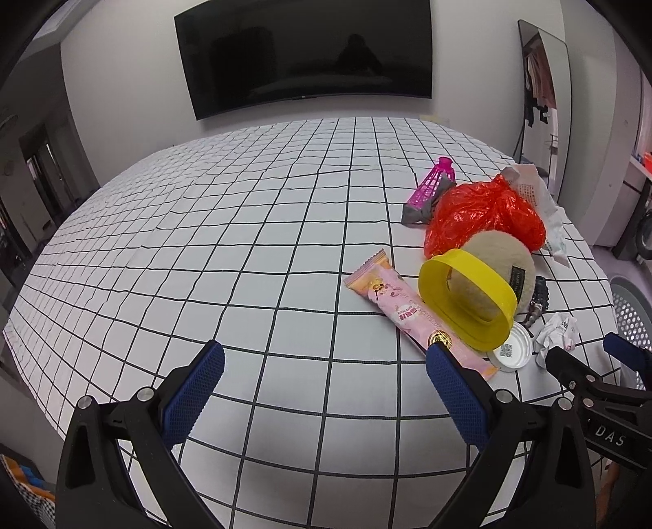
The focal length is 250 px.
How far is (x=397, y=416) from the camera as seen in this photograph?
0.13 m

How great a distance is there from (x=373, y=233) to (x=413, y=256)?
0.161 ft

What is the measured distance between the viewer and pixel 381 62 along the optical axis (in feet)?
3.07

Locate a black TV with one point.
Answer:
(306, 53)

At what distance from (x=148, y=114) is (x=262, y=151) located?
64.49 inches

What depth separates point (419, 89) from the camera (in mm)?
1018

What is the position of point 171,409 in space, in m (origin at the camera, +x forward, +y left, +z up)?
(0.058, 0.049, -0.043)

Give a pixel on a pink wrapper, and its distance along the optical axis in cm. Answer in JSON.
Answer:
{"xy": [412, 311], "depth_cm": 15.7}

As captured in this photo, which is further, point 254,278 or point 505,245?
point 254,278

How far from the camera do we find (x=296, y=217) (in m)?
0.28

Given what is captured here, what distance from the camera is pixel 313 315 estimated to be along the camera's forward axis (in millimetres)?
189

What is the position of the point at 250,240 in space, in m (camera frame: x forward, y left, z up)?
(0.260, 0.082, 0.035)

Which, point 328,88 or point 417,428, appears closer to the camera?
point 417,428

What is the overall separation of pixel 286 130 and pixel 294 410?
0.62 metres

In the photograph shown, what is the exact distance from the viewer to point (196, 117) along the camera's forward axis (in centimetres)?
120.7

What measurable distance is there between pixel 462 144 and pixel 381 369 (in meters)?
0.53

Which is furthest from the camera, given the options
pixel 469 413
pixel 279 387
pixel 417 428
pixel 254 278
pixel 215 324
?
pixel 254 278

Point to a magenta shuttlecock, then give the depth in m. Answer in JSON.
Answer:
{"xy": [434, 183], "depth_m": 0.231}

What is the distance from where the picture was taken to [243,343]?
0.18 m

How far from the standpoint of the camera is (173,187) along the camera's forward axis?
0.40 m
